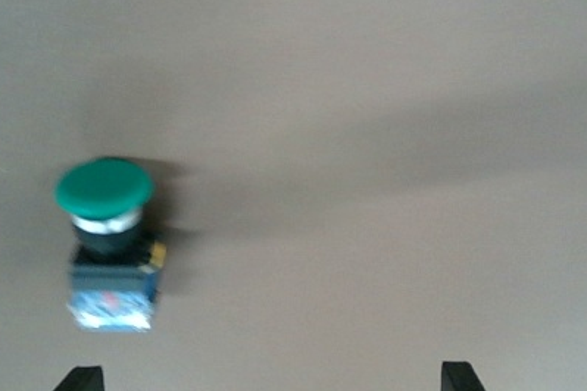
For the green button, is its width over 2.3 inches? Yes or no?
Answer:
No.
